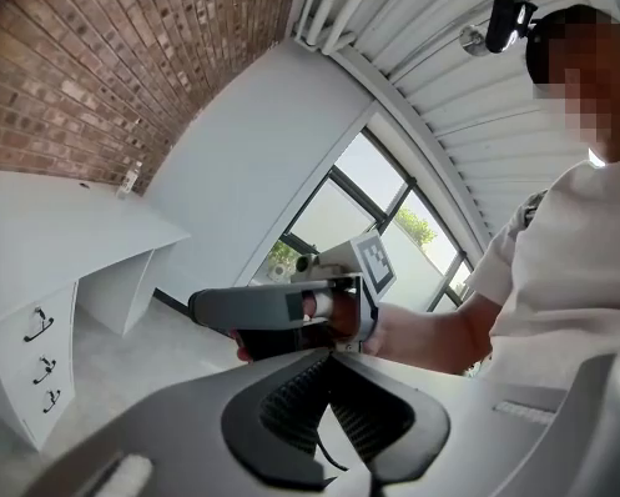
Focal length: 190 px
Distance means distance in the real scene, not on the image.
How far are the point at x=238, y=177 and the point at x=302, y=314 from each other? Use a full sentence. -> As the crow flies, the point at x=238, y=177 to the point at x=302, y=314 is 1.58 metres.
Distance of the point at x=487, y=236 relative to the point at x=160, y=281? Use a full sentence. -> The distance from the point at x=160, y=281 to the point at x=487, y=236 is 4.16 metres.
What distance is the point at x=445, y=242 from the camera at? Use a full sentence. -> The camera sees the point at x=445, y=242 at a depth of 2.59 metres.
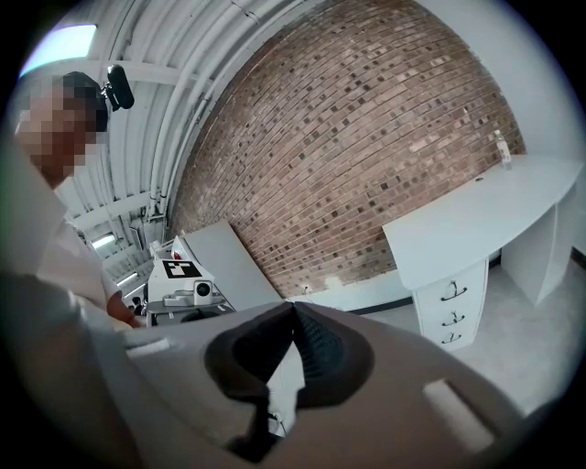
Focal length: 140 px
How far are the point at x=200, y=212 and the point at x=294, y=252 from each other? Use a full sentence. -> As the crow flies, the point at x=200, y=212 to the point at x=294, y=252 is 1.47 metres.
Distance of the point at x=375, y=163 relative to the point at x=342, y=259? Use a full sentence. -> The distance from the point at x=342, y=259 to the point at x=375, y=163 is 0.76 metres.
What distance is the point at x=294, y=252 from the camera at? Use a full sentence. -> The camera sees the point at x=294, y=252 at a depth of 1.28 metres.
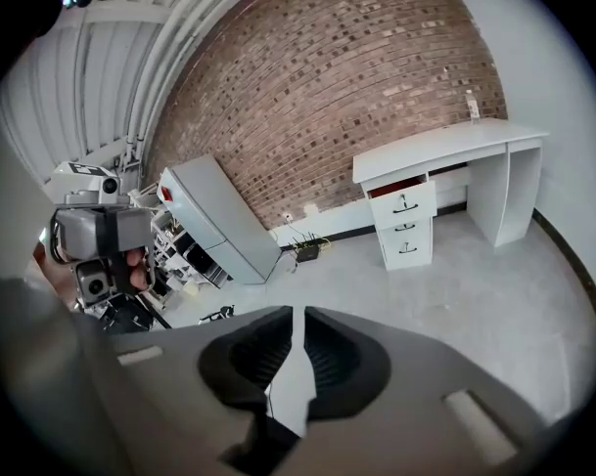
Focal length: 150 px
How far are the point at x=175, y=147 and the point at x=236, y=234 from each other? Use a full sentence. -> As the crow flies, the point at x=175, y=147 to the point at x=236, y=234 is 1.59 metres.
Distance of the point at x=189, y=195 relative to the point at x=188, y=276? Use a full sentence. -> The distance from the point at x=188, y=276 to the point at x=189, y=195 is 2.26 metres.
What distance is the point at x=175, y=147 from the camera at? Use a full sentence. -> The camera sees the point at x=175, y=147 at a depth of 1.48 metres.
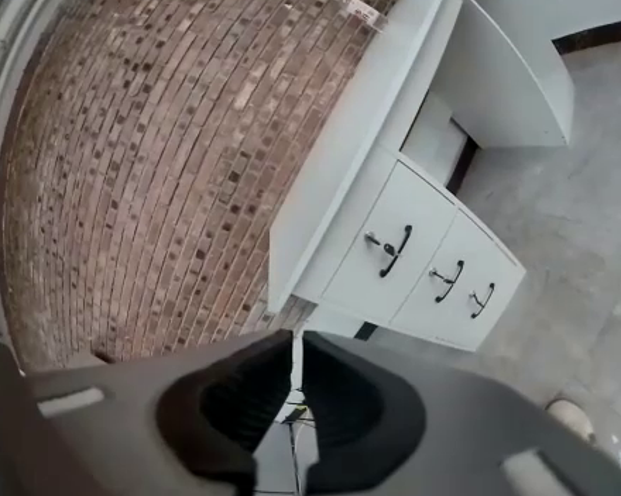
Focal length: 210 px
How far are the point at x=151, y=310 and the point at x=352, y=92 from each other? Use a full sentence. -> As the crow flies, the point at x=151, y=310 to the point at x=352, y=92 is 1.34 metres.
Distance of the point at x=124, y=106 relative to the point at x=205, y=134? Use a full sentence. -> The distance from the point at x=205, y=134 to the point at x=124, y=106 is 0.43 metres.
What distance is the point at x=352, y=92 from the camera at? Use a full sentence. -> The camera sees the point at x=352, y=92 at a depth of 0.57 metres.
